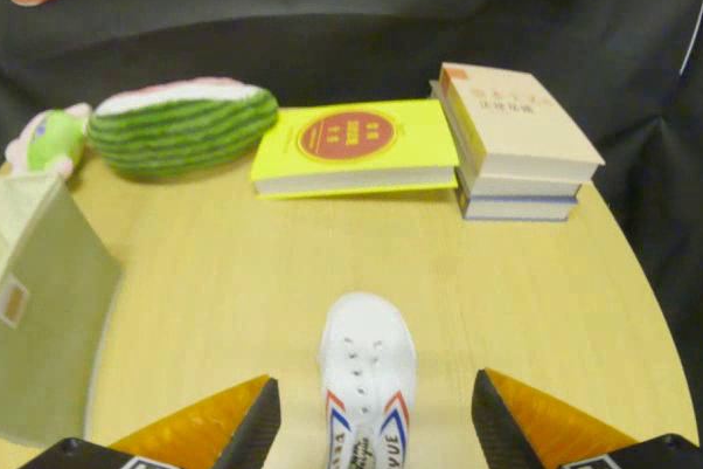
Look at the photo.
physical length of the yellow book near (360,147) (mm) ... 275
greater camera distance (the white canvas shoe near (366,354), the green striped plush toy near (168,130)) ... green striped plush toy
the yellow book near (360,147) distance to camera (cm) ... 50.1
